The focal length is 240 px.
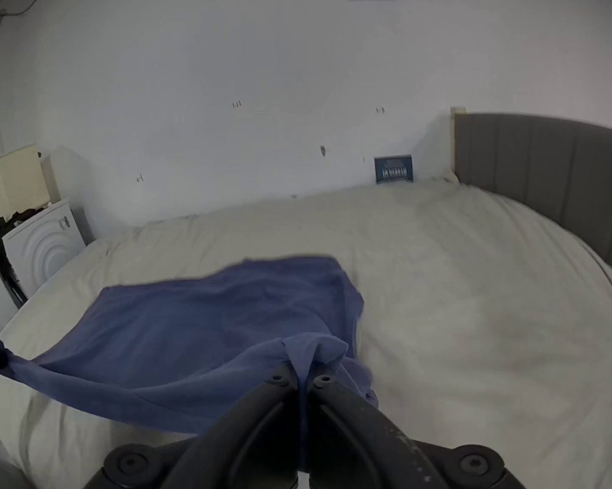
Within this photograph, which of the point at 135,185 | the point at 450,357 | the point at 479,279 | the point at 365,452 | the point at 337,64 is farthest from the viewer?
the point at 135,185

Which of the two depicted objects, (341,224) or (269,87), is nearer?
(341,224)

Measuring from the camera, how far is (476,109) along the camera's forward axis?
2.792ft

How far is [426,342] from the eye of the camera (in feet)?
0.881

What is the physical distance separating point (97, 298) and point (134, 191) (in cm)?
89.4

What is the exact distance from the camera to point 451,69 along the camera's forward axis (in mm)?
787

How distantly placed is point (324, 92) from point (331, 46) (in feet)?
0.724

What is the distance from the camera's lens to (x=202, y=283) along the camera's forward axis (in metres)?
0.466

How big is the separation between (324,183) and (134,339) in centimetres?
95.2

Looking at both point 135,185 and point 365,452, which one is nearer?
point 365,452

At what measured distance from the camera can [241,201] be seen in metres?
1.134

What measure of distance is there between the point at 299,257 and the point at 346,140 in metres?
0.716

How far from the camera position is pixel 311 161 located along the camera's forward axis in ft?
3.416

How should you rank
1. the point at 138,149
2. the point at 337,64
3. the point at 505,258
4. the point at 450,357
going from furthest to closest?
the point at 138,149 > the point at 337,64 > the point at 505,258 > the point at 450,357

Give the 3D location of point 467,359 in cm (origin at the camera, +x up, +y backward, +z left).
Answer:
(-13.8, -22.8, -19.6)

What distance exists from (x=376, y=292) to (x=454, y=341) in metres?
0.149

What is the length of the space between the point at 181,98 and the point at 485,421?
1395 mm

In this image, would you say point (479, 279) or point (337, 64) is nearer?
point (479, 279)

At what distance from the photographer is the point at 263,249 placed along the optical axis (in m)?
0.584

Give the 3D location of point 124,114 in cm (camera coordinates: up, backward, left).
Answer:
(71.4, -93.4, 97.0)

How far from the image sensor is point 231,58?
0.837 m

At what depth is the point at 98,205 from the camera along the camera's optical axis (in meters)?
1.172

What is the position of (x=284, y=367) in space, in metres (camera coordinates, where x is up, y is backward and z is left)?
(-0.055, -0.100, 0.010)
